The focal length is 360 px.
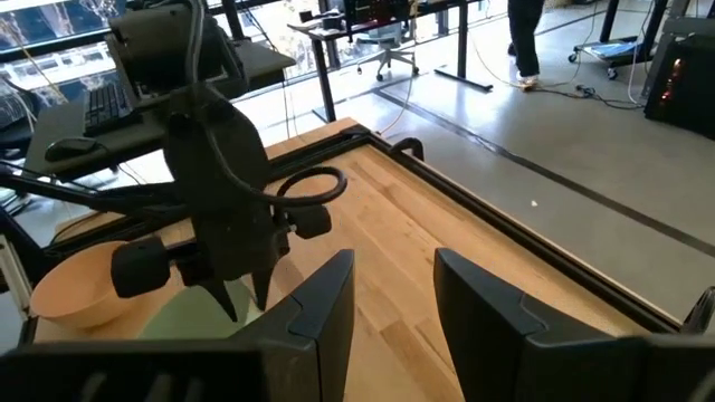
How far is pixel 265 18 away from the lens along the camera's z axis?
3357mm

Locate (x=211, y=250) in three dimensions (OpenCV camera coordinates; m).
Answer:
(-0.125, 0.040, 0.297)

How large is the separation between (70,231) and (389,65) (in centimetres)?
378.8

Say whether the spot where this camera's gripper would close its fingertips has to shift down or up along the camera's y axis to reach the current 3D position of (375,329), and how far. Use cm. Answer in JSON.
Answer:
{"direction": "down", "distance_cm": 16.0}

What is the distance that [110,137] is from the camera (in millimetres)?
1025

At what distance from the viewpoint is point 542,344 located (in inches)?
2.20

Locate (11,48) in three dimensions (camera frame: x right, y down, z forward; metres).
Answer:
(-2.704, -1.171, 2.765)

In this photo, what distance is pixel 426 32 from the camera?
4.273m

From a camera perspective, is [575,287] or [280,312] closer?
[280,312]

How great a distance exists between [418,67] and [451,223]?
355.4cm

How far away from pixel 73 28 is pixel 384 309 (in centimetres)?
371.9

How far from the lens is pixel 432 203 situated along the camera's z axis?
713mm

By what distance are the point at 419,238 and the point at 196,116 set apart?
0.458 meters

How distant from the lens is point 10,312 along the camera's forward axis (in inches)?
24.48

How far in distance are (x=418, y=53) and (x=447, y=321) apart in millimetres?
4517

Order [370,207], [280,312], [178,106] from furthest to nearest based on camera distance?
[370,207] > [178,106] > [280,312]

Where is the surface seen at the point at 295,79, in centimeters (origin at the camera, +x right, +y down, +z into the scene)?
(-70.8, -124.7, 371.3)

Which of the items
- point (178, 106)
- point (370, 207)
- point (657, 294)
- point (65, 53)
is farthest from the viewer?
point (65, 53)

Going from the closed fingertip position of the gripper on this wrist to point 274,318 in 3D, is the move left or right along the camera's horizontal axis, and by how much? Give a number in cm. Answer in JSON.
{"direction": "left", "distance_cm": 2.7}

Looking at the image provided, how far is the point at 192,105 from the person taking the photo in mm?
252

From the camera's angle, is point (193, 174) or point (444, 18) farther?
point (444, 18)

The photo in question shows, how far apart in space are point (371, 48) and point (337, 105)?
3.577 feet

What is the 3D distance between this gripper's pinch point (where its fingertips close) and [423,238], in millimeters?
539

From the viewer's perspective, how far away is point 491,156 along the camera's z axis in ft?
8.003

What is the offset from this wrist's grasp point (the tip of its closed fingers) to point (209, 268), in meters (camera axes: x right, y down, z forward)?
(-0.148, 0.041, 0.211)

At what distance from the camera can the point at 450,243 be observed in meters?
0.620

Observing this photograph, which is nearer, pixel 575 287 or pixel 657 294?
pixel 575 287
